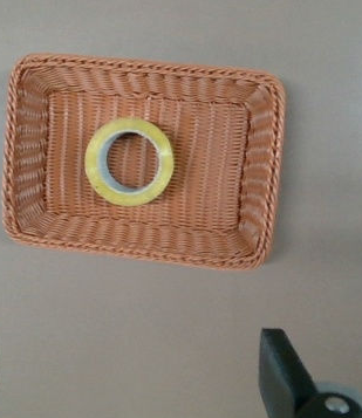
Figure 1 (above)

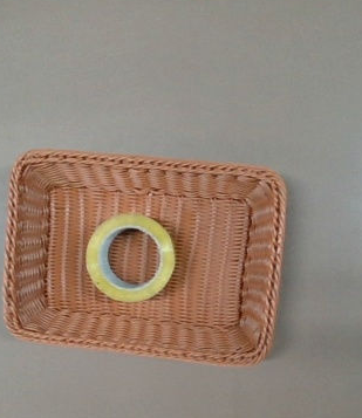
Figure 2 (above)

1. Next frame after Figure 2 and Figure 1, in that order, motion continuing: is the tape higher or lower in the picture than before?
Higher.
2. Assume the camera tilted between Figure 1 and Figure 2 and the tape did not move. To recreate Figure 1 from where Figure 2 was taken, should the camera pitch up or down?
Down.
